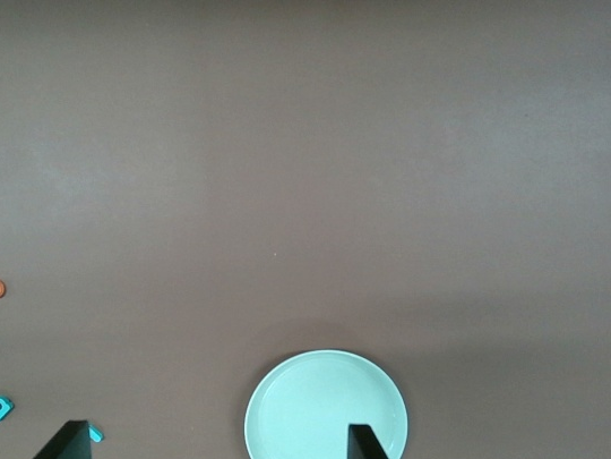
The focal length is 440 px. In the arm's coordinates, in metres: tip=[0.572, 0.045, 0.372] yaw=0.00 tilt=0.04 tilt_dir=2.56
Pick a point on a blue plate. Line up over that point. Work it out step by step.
Blue plate: pixel (306, 402)
Going straight down, the gripper lands at: (251, 294)
Error right in the picture ≈ 0.066 m
Error up in the picture ≈ -0.139 m
Picture right, in the arm's axes = (cos(yaw), sin(yaw)) = (cos(0.00), sin(0.00)) = (1.000, 0.000)
Picture up, in the arm's axes = (-sin(yaw), cos(yaw)) = (0.000, 1.000)
Move = error right * picture right + error up * picture up = 0.066 * (1.000, 0.000) + (-0.139) * (0.000, 1.000) = (0.066, -0.139) m
Target = tip + move = (0.572, 0.045) + (0.066, -0.139) = (0.638, -0.094) m
Distance to move = sqrt(0.066^2 + (-0.139)^2) = 0.154 m
Lined up to begin with (within 0.02 m)? 0.154 >= 0.02, so no
